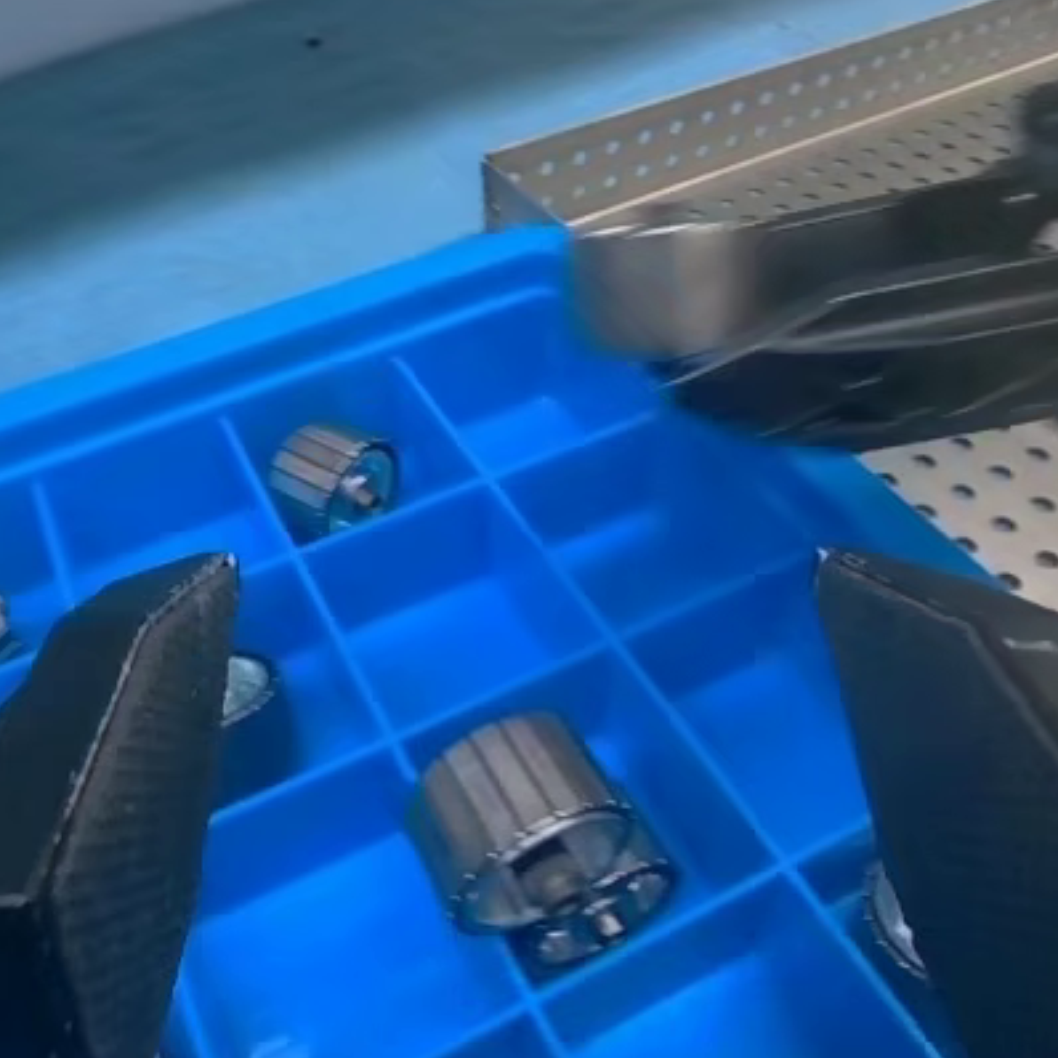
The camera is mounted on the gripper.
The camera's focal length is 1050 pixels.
the ribbed silver metal roller located at (517, 822) z-depth ... 17.5 cm
object width the ribbed silver metal roller located at (517, 822) ... 3.4 cm
